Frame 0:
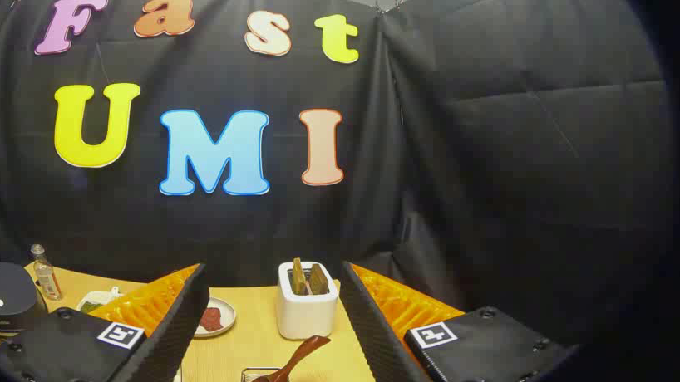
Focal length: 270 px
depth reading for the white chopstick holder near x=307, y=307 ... 0.54 meters
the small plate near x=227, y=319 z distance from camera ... 0.58 meters
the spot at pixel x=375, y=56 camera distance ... 1.15 meters
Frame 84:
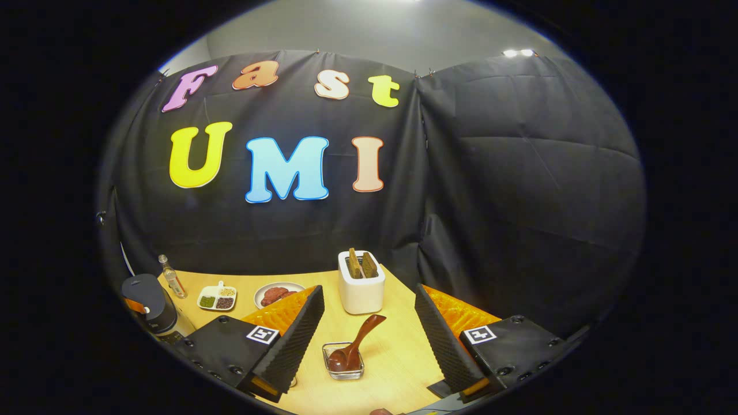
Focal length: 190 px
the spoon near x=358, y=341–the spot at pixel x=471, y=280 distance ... 0.74 meters
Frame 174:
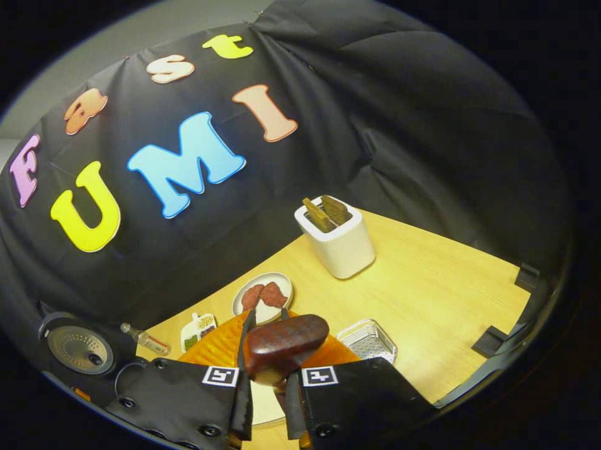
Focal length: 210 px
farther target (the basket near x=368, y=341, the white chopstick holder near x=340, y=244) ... The white chopstick holder
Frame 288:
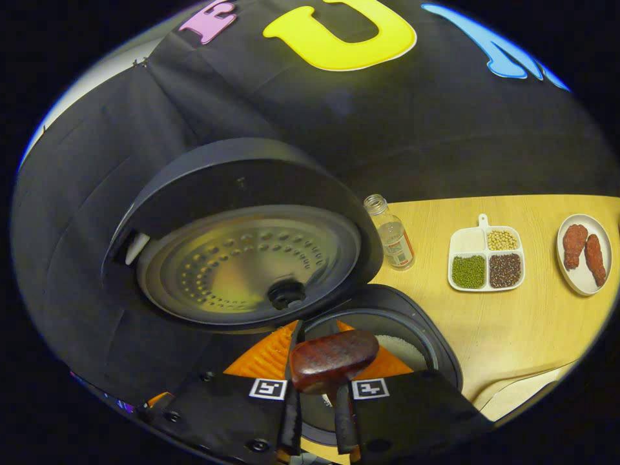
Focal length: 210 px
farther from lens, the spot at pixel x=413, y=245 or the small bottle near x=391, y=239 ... The spot at pixel x=413, y=245
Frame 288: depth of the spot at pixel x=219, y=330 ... 0.20 meters
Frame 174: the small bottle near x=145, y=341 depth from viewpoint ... 0.40 meters
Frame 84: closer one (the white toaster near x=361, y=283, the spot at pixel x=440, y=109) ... The white toaster near x=361, y=283
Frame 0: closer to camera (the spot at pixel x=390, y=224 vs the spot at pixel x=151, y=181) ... The spot at pixel x=151, y=181
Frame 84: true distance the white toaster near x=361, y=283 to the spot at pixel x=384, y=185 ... 0.62 meters
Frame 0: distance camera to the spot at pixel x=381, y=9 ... 1.21 meters
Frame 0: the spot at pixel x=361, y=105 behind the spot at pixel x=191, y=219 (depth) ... 0.32 meters
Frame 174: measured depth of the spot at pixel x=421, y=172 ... 0.73 meters
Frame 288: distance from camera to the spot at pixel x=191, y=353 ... 0.60 meters
